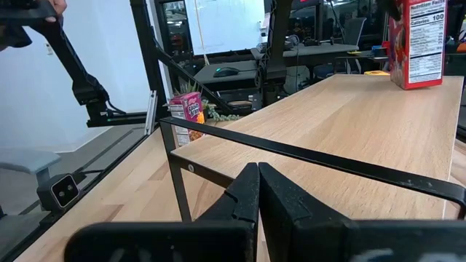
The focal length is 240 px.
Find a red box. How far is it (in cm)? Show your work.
Location: (416, 33)
Opposite edges: (389, 44), (443, 44)
Size in the image = 443 − 389 = 54 px
Actual size ≈ 7.2 cm
Depth = focal length × actual size ÷ size in the image = 240 × 7.2 ÷ 54 = 32.0 cm
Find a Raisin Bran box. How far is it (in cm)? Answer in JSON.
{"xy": [185, 102], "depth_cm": 54.2}
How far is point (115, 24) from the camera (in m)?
2.216
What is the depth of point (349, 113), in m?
0.263
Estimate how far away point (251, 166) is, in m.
0.100
